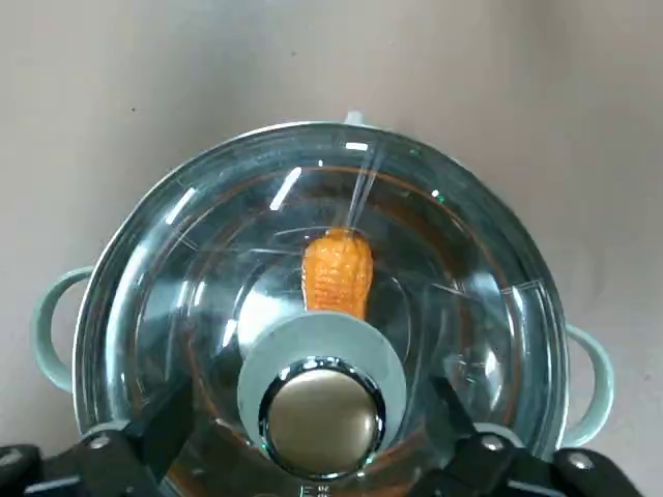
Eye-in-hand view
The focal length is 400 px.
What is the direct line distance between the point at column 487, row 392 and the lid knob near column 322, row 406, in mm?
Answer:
Straight line: 111 millimetres.
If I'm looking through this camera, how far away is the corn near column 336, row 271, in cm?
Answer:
I'd say 21.7 centimetres.
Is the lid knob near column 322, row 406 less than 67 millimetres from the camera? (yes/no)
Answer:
No
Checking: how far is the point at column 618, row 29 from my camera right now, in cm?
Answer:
The camera is 33.7 centimetres from the point at column 618, row 29.
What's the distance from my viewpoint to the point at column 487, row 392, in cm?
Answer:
Estimated at 19.4 centimetres.
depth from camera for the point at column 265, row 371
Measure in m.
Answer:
That's 0.125 metres.
